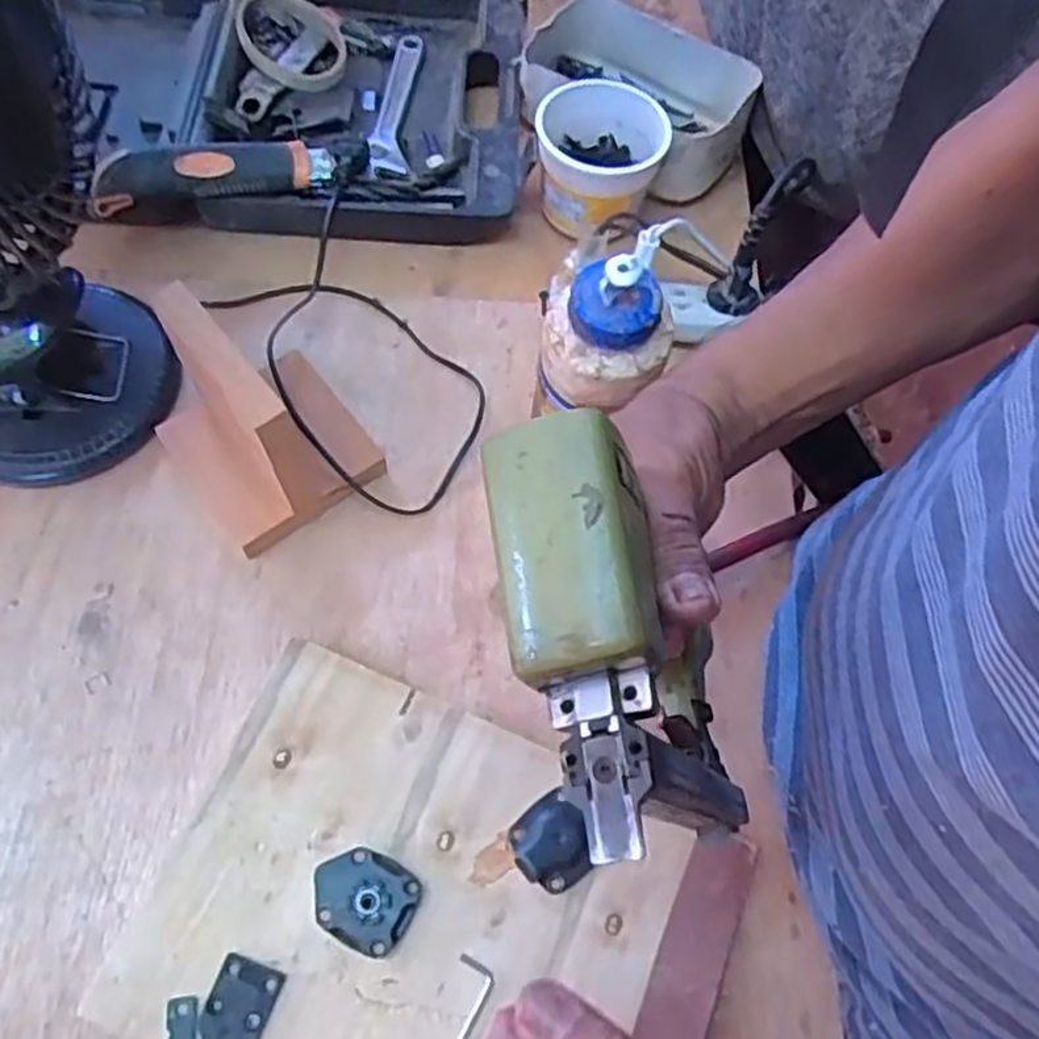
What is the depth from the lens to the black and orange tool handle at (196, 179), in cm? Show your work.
Opposite edges: (89, 195), (334, 159)
Physical size across the line of sight ≈ 17.2 cm
Apparent size = √((334 − 89)² + (195 − 159)²) = 248 px
Focal length ≈ 860 px
Depth = focal length × physical size / apparent size = 860 × 17.2 / 248 = 59.6 cm
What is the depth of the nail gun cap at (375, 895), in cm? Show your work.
Opposite edges: (313, 874), (411, 923)
Physical size across the line of sight ≈ 5.5 cm
Apparent size = √((411 − 313)² + (923 − 874)²) = 110 px
Depth = focal length × physical size / apparent size = 860 × 5.5 / 110 = 43.0 cm
